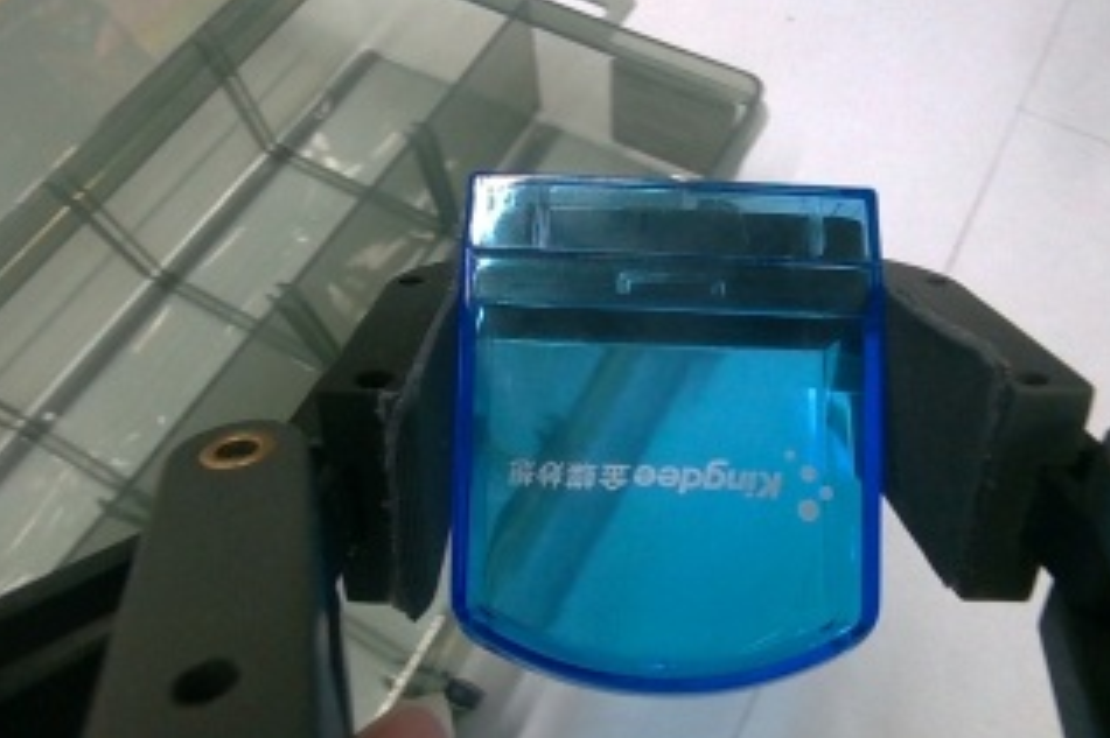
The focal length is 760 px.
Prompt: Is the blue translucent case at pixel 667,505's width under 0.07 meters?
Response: yep

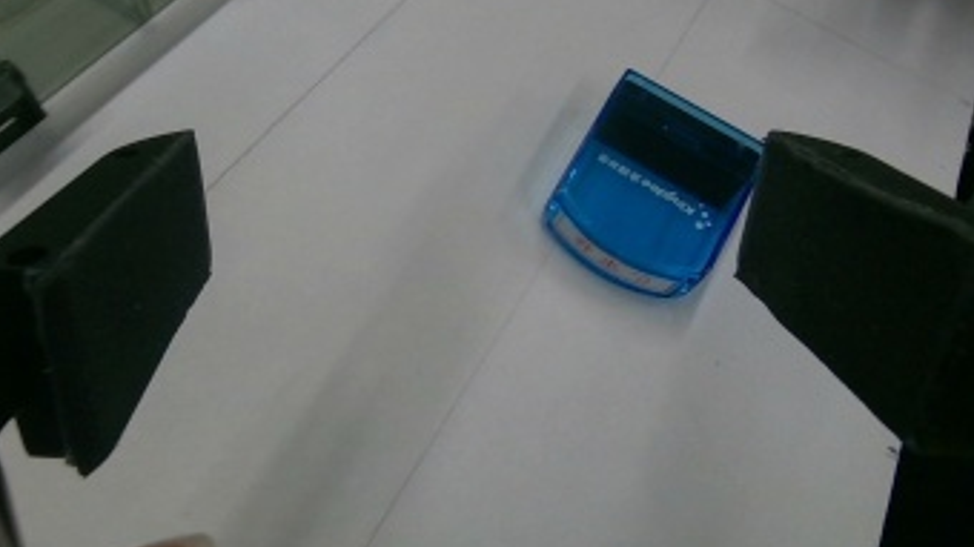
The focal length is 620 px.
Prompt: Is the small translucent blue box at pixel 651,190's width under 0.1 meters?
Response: yep

